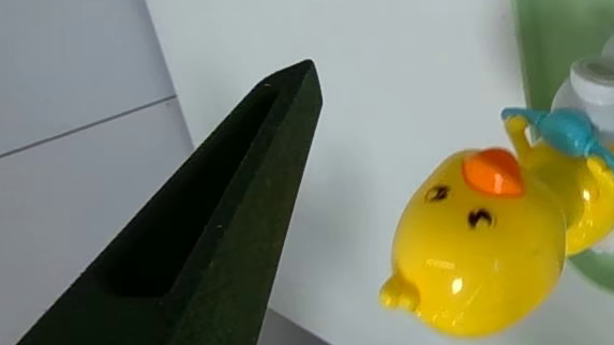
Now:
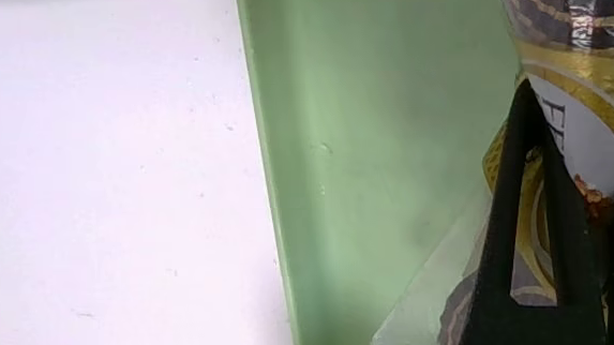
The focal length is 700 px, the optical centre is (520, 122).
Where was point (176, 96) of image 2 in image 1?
out of view
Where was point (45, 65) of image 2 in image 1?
out of view
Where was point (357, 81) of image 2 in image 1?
out of view
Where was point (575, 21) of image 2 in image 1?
out of view
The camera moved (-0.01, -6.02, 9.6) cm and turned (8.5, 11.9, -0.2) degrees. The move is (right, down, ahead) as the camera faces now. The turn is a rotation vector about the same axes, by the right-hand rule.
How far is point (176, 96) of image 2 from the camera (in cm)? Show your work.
Match in image 1: out of view, so can't triangulate
Depth by eye ≈ 21.3 cm
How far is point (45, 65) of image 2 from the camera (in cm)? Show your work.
Match in image 1: out of view, so can't triangulate
Depth by eye ≈ 24.9 cm
